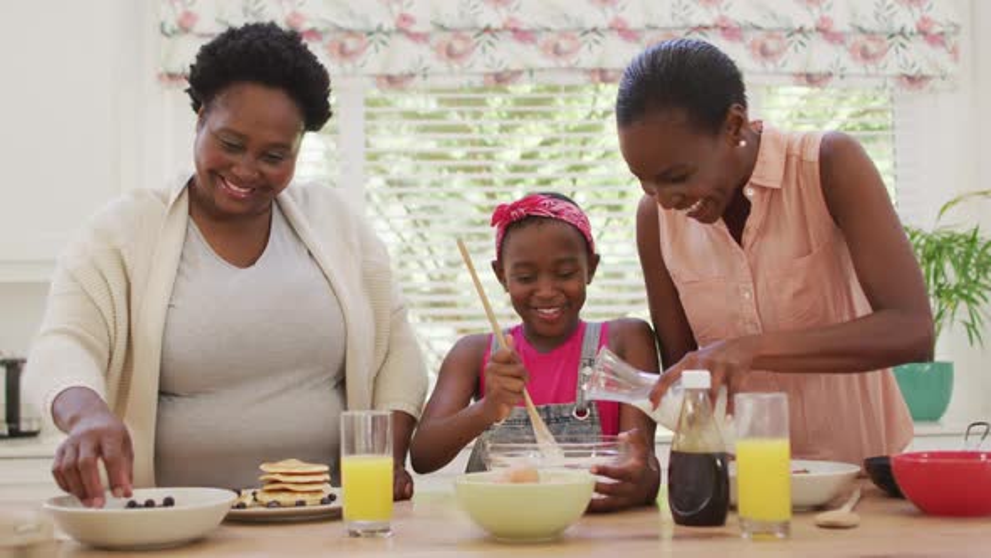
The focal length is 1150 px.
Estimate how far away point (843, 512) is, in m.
1.430
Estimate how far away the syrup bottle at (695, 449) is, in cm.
144.6
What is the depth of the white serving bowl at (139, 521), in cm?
136.4
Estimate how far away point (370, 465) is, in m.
1.438
